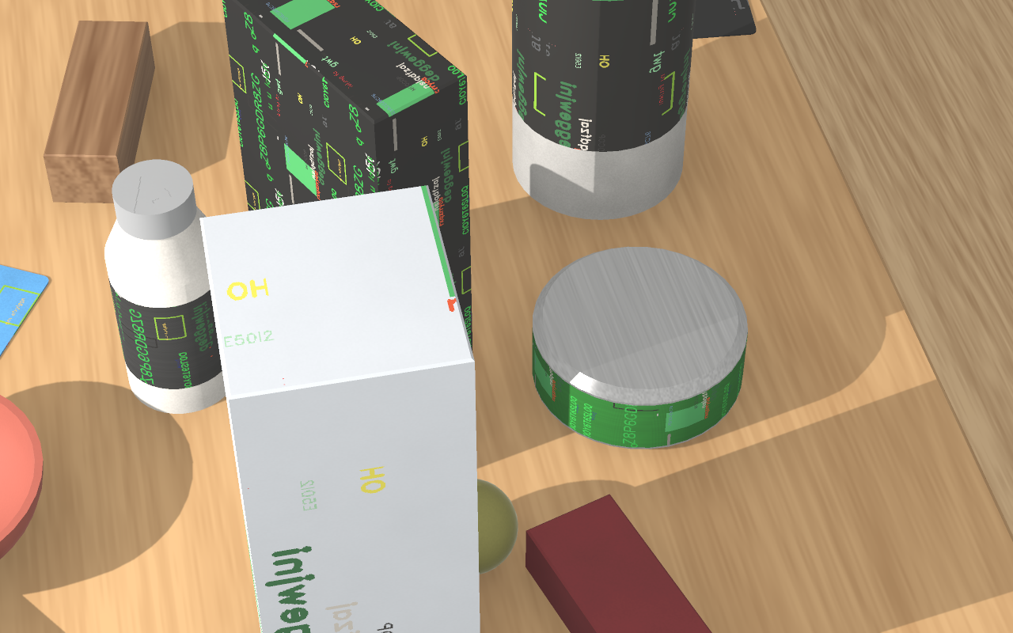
The distance from the camera to point 26,369 comes out to 88.2 cm.
The distance from the camera to the bottle at pixel 163,289 comes out to 81.4 cm.
The distance from the camera to the can at pixel 639,347 comes out to 84.3 cm.
